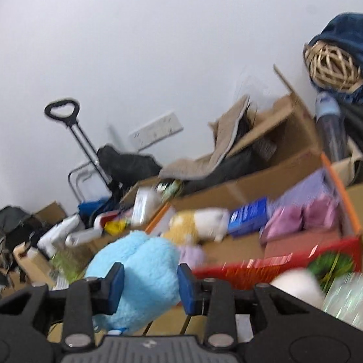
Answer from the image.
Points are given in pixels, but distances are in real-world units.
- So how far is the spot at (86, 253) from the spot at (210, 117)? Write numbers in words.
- seventy centimetres
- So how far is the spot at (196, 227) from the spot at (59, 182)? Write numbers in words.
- one hundred twenty-one centimetres
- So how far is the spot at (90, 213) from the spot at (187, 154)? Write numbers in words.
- fifty-eight centimetres
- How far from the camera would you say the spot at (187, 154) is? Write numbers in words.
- one hundred seven centimetres
